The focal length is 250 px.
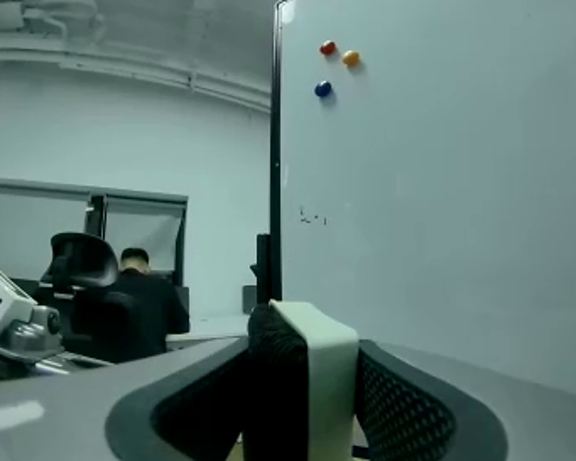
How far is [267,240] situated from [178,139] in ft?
7.46

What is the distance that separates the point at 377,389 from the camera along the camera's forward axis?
8.2 cm

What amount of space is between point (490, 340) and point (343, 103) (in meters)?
0.39

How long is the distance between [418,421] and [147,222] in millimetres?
2529

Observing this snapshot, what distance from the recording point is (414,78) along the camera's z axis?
0.31 meters

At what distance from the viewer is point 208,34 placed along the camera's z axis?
2.17 m

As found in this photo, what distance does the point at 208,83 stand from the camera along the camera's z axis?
84.41 inches

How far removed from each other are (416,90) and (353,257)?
257 mm

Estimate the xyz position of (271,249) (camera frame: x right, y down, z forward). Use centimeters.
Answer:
(-2.7, 2.9, 40.1)

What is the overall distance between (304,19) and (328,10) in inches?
2.16

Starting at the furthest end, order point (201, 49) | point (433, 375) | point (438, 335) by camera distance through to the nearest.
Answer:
point (201, 49) → point (438, 335) → point (433, 375)

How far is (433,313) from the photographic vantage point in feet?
0.88

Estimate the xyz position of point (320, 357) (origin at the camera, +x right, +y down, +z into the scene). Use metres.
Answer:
(0.012, 0.048, 0.091)

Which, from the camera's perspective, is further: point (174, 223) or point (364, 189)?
point (174, 223)

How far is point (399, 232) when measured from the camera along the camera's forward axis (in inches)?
11.91

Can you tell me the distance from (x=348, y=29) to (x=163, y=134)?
226.9 cm

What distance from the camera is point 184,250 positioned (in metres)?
2.22

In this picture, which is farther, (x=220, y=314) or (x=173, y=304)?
(x=220, y=314)

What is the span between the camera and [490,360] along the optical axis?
0.22 m

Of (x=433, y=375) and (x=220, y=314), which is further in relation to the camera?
(x=220, y=314)

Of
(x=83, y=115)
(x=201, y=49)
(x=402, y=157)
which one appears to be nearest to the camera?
(x=402, y=157)

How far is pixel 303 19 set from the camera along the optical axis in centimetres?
44.8

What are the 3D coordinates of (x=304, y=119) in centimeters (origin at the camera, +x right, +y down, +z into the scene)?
(2.7, -18.7, 40.4)
